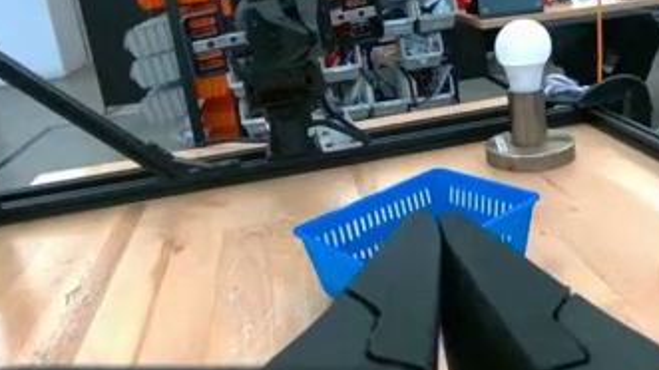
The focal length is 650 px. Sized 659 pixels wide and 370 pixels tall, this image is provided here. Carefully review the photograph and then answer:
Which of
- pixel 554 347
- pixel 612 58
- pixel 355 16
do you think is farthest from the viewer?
pixel 612 58

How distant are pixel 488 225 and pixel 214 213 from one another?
0.34m

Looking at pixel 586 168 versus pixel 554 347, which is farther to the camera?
pixel 586 168

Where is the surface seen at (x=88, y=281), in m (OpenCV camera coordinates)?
(-0.208, 0.082, 0.584)

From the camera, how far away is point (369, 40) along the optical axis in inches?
86.36

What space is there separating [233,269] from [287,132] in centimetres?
24.1

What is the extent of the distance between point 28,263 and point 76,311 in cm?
13.3

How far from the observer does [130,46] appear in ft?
8.64

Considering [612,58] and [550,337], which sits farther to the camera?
[612,58]

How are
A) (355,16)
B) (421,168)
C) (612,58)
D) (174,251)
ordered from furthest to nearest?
(612,58), (355,16), (421,168), (174,251)

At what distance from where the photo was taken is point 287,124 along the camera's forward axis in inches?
29.68

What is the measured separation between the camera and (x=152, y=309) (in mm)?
521

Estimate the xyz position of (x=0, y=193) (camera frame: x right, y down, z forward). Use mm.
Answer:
(-381, 9, 779)

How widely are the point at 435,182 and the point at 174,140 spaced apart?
239.3 cm

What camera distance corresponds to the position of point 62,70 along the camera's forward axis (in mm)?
4678

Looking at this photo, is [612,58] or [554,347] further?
[612,58]

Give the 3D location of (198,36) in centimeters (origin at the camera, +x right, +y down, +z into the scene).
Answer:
(-49.4, -56.3, 243.6)

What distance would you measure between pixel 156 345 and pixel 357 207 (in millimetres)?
173

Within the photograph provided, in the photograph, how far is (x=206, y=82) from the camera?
2.51 metres

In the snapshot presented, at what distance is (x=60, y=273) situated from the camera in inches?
23.89

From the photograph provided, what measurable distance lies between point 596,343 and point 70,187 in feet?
2.63

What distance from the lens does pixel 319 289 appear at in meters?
0.51

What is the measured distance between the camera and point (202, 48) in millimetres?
2438
